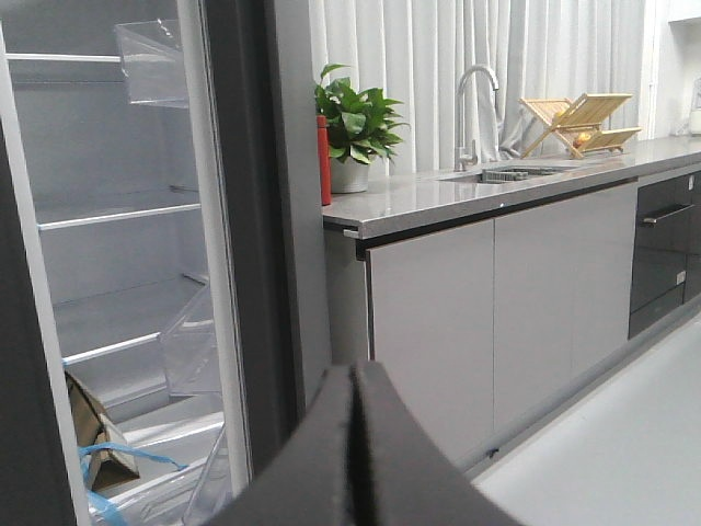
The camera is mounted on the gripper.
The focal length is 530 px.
Prompt: camera to the surface at (585, 424) distance pls
Roughly is fine. Reply in plain English.
Response: The camera depth at the surface at (585, 424) is 185 cm.

Prompt: I need to know which of the surface at (643, 384) and the surface at (495, 374) is farther from the camera. Reply in plain English.
Response: Of the surface at (643, 384) and the surface at (495, 374), the camera is farther from the surface at (643, 384).

Prompt: Guess how far the surface at (501, 284) is from the lens. Roughly is fine. Reply in plain English.
Response: In this image, the depth of the surface at (501, 284) is roughly 156 cm.

Prompt: Out of the surface at (487, 293) and the surface at (593, 436), which is closer in? Reply in plain English.
Response: Of the surface at (593, 436) and the surface at (487, 293), the one nearer the lens is the surface at (487, 293).

Prompt: distance from camera to the surface at (656, 498)? Roughly is fine. Reply in plain English.
Response: The estimated depth of the surface at (656, 498) from the camera is 152 cm.

